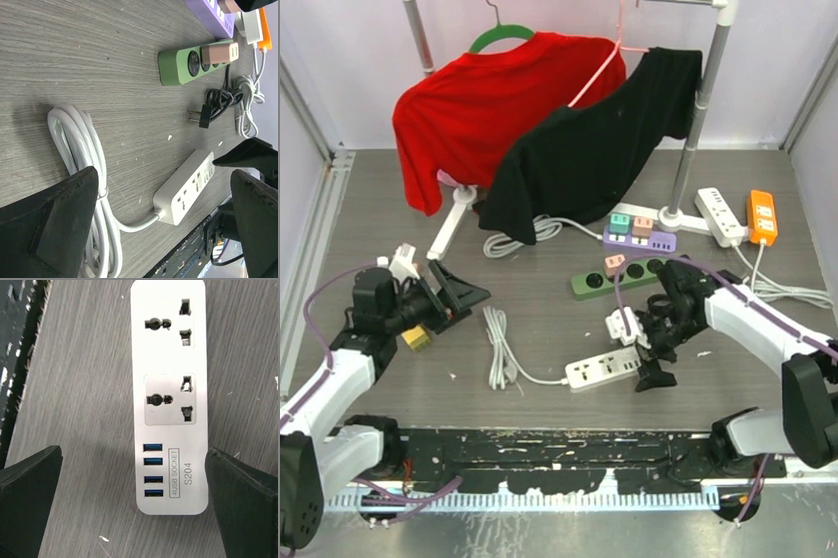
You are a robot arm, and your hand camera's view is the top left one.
- Relative to the gripper, how far over to the left or right is the white block at (184, 188)?
[A] 2.8 cm to the left
[B] 2.8 cm to the right
- B
- How far ahead of your fingertips is the white block at (184, 188), counting only the way the gripper faces?
[A] 20.9 cm
[B] 4.8 cm
[C] 2.3 cm
[D] 10.1 cm
- D
